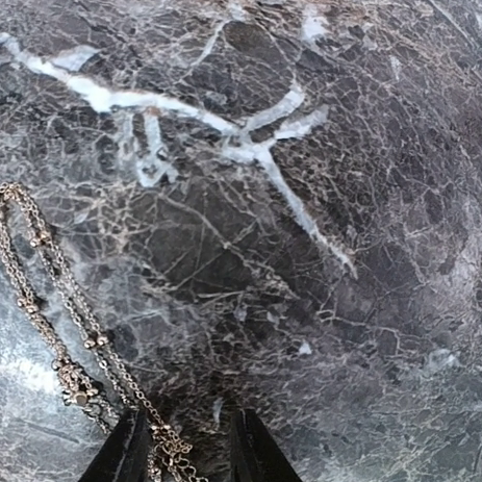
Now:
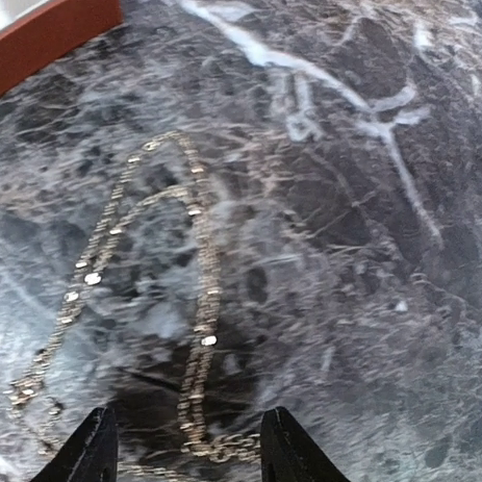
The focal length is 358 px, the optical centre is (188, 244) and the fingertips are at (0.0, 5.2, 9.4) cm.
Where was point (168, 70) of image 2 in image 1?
[17, 138]
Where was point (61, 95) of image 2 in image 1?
out of view
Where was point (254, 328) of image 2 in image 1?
[128, 384]
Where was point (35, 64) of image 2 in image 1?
out of view
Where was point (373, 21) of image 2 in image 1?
[244, 22]
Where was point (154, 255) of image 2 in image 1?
[26, 320]
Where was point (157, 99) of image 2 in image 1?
[10, 171]
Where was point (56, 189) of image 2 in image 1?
out of view
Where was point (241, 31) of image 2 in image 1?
[84, 79]
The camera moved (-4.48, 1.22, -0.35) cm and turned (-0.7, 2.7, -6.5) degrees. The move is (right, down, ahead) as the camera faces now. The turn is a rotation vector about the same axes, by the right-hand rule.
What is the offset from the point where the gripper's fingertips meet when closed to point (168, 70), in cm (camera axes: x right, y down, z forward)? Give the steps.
Match in image 1: (17, 138)
Lens distortion: too large to triangulate
Estimated depth ≈ 9.4 cm
Right of the camera ≈ -0.6 cm
Down from the camera ≈ -5.0 cm
Offset = (right, down, depth) − fingertips = (-0.6, -5.0, 9.4) − (0.0, 5.2, 9.4) = (-0.6, -10.2, 0.0) cm
Between the fingers? no
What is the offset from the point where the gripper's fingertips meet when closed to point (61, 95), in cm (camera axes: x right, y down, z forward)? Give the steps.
Match in image 1: out of view, so can't triangulate
Estimated depth ≈ 9.2 cm
Right of the camera ≈ -3.6 cm
Down from the camera ≈ -4.3 cm
Offset = (right, down, depth) − fingertips = (-3.6, -4.3, 9.2) − (0.0, 5.2, 9.4) = (-3.6, -9.5, -0.2) cm
Between the fingers? no
